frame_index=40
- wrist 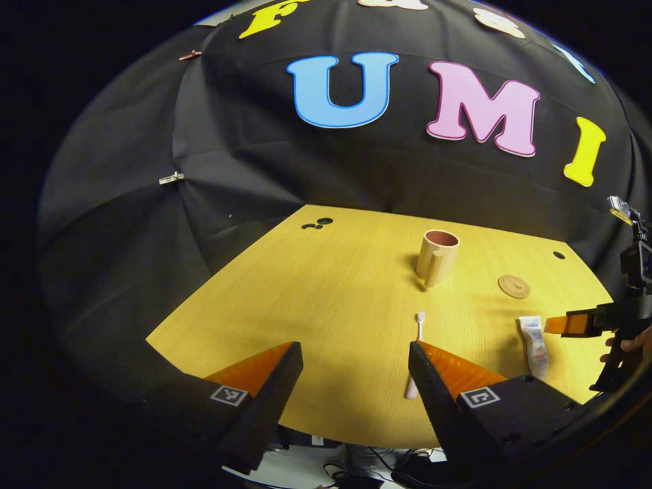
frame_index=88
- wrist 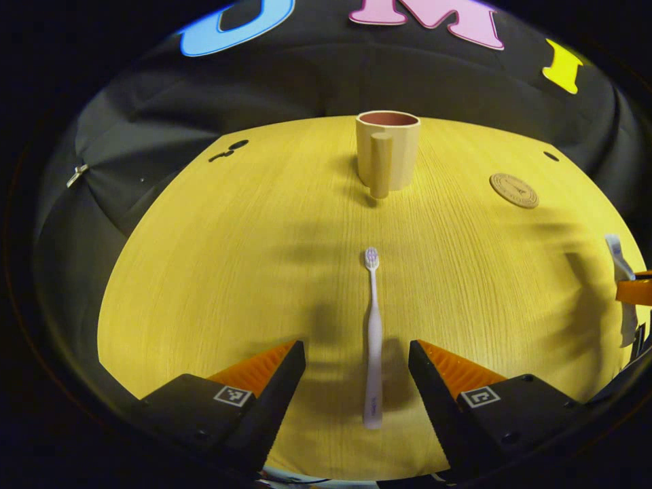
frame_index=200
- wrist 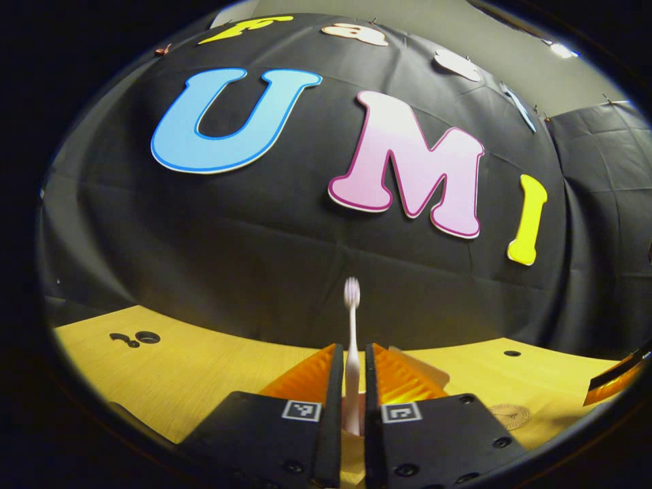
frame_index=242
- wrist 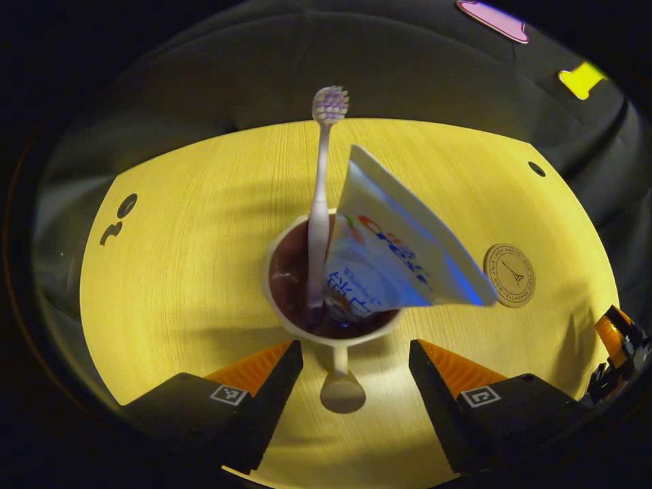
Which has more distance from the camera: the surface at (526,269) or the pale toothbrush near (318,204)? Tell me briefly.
the surface at (526,269)
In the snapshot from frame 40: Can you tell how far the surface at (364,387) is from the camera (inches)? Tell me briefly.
The camera is 9.0 in from the surface at (364,387).
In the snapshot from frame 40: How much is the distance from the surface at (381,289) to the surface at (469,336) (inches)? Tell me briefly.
7.8 in or so.
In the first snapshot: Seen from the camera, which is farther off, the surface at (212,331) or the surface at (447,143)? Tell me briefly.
The surface at (447,143) is more distant.
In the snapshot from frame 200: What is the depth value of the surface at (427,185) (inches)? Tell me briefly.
Maybe 15.2 in.
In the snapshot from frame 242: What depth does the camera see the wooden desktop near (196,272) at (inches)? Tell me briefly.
Depth: 7.7 in.
